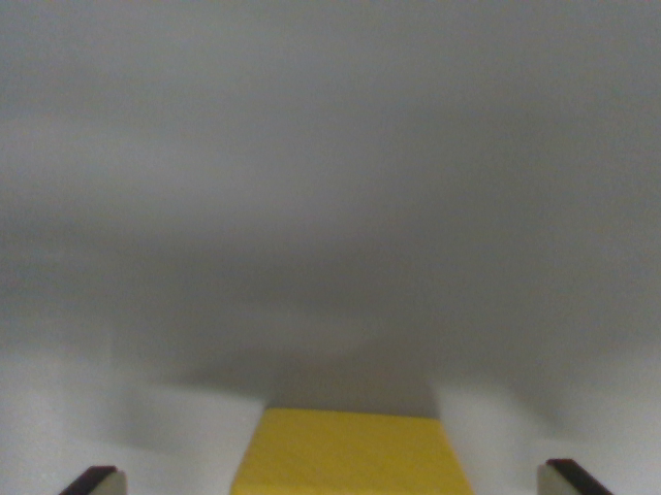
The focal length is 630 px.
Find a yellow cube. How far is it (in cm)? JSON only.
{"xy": [304, 453], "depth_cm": 13.6}
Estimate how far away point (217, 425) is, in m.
0.153
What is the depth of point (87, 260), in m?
0.150
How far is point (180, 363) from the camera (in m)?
0.152
